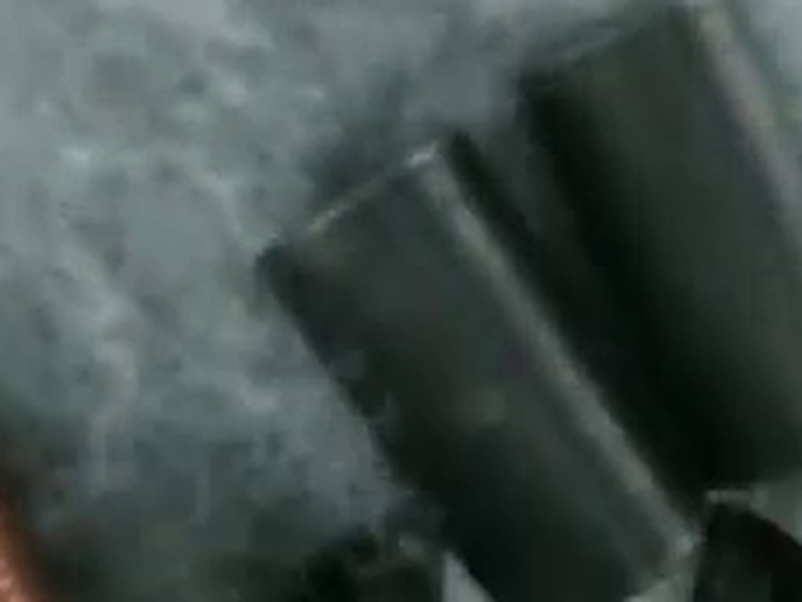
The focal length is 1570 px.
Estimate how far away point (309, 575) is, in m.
0.107
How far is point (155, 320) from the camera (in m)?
0.115
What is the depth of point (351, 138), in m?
0.117
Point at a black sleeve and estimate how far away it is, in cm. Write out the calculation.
Pixel: (460, 383)
Endpoints: (358, 190), (625, 601)
Size in the image = sqrt((625 - 358)^2 + (601 - 190)^2) = 490 px
Actual size: about 3.3 cm
Distance = focal length * actual size / size in the image = 1570 * 3.3 / 490 = 10.6 cm
